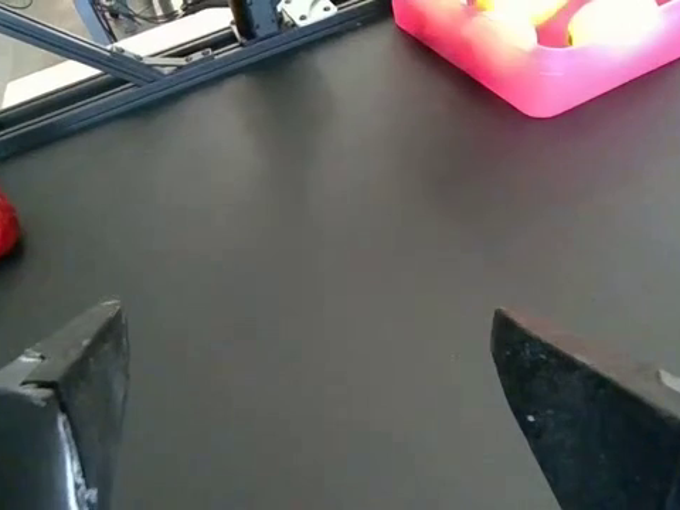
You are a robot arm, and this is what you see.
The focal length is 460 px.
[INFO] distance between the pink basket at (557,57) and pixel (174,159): 340 millimetres
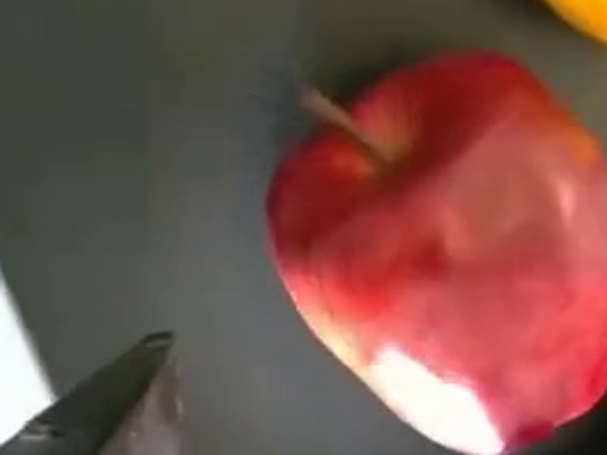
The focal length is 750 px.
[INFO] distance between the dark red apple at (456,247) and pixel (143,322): 82 millimetres
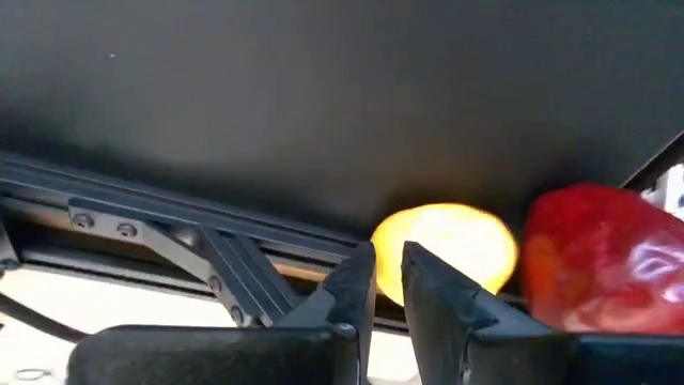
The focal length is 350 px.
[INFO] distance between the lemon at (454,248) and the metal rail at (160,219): 146 millimetres
